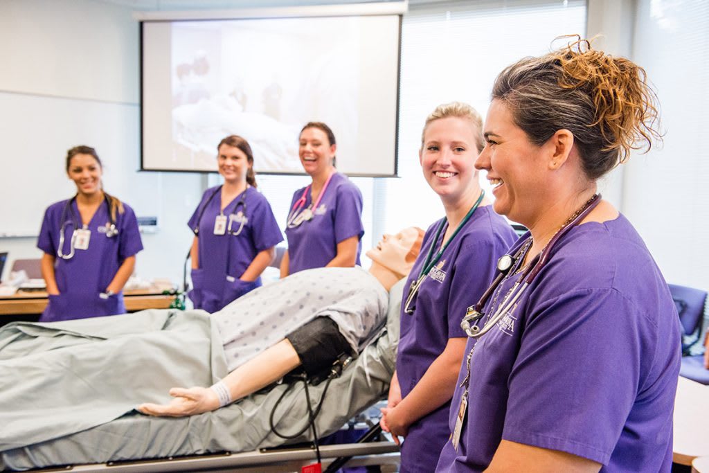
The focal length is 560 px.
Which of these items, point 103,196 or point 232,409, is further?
point 103,196

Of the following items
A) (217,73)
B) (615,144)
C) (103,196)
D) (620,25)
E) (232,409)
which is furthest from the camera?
(217,73)

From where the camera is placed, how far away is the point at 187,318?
205 cm

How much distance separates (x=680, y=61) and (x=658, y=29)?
0.34m

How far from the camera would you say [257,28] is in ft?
14.4

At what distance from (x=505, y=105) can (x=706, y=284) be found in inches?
115

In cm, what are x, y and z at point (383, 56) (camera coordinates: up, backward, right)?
(131, -409, 21)

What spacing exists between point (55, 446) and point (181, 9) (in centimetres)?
422

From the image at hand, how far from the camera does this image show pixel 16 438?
1.52 metres

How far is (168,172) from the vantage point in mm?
4570

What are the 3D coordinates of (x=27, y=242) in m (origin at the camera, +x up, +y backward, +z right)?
(-0.05, -4.34, -2.54)

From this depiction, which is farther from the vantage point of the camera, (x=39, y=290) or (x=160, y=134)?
(x=160, y=134)

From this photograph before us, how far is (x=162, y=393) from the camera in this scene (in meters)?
1.77

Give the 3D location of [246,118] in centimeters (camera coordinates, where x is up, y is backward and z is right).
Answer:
(94, -449, -86)

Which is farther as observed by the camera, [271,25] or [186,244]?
[186,244]

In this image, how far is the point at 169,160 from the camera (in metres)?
4.54

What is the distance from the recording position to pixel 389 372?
70.5 inches

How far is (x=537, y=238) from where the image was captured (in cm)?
90

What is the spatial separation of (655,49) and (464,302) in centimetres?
307

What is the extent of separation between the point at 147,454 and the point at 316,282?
76cm

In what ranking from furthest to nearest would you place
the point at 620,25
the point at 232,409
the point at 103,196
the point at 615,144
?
1. the point at 620,25
2. the point at 103,196
3. the point at 232,409
4. the point at 615,144

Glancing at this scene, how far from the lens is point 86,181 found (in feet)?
9.80

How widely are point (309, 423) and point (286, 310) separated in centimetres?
42
